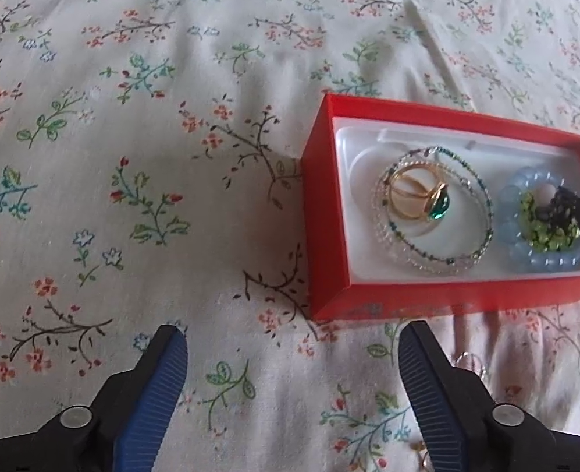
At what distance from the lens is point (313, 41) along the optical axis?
281mm

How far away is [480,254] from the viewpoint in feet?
0.616

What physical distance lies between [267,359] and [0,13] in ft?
1.006

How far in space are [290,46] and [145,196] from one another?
5.88 inches

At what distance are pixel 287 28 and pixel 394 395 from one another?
9.96 inches

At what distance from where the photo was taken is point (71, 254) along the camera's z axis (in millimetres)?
179

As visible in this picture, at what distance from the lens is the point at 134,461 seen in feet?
0.229

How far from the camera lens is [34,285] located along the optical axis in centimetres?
16.8

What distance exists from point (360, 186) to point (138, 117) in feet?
0.409

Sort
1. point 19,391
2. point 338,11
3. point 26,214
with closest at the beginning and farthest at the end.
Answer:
1. point 19,391
2. point 26,214
3. point 338,11

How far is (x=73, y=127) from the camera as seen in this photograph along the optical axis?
20.3 cm

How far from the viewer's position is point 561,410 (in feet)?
0.637

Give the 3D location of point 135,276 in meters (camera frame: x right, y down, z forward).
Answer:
(-0.069, 0.019, 0.183)

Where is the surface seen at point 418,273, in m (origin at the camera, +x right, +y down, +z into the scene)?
(0.057, 0.017, 0.182)

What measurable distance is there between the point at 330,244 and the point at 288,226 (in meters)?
0.045

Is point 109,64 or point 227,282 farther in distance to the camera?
point 109,64

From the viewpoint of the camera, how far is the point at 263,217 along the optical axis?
0.695ft

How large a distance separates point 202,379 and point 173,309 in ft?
0.110

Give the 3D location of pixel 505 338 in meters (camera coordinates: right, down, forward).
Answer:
(0.122, 0.059, 0.215)

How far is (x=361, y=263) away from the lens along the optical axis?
0.584 ft

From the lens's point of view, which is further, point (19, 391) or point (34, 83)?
point (34, 83)

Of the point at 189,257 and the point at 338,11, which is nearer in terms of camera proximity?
the point at 189,257

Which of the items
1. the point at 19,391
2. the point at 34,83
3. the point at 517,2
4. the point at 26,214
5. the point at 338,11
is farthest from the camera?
the point at 517,2
